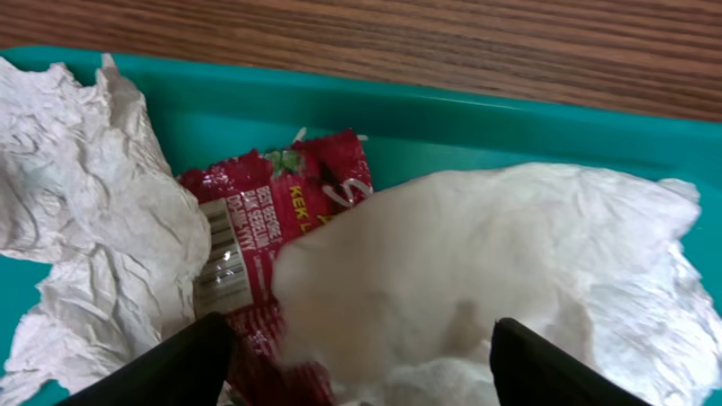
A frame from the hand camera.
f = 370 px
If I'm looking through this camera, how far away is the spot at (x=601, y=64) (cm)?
approx. 12.7 cm
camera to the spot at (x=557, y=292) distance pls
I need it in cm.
approx. 10.7 cm
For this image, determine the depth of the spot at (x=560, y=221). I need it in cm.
approx. 11.0 cm
